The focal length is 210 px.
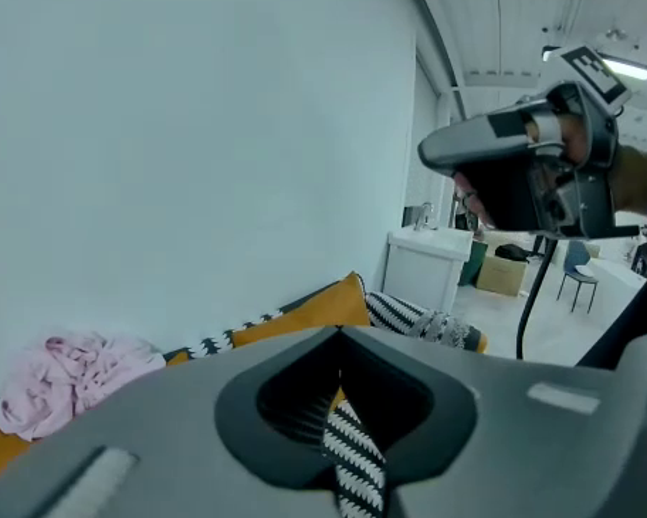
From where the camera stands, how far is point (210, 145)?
413mm

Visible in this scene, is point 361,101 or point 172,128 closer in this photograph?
point 172,128

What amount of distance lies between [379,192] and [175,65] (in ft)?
3.324

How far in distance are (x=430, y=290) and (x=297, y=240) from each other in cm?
98.0

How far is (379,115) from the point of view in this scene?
90.3 cm

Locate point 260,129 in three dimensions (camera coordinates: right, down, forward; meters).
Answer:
(-0.173, -0.332, 0.493)

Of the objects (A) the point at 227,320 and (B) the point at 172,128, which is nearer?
(B) the point at 172,128

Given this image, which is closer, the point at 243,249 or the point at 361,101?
the point at 243,249

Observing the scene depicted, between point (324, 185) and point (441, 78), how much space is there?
2.375 m

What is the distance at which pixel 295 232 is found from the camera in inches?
28.13

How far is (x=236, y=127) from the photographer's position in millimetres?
442

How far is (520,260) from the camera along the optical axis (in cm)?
191.3

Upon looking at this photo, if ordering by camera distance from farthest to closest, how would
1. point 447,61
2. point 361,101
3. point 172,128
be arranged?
1. point 447,61
2. point 361,101
3. point 172,128

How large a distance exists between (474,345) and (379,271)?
704 millimetres

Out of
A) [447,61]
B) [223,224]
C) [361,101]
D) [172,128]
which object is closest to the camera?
[172,128]

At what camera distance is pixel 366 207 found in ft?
3.388

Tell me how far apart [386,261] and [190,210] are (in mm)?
1212

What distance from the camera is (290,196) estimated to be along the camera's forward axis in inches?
25.54

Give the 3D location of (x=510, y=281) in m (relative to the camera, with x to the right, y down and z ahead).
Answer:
(2.208, 0.345, 2.042)

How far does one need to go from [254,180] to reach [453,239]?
1482mm

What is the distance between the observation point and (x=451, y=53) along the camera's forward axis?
1318mm

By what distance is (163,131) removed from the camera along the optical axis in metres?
0.329

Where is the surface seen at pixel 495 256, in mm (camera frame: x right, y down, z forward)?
(2043, 24, 2102)
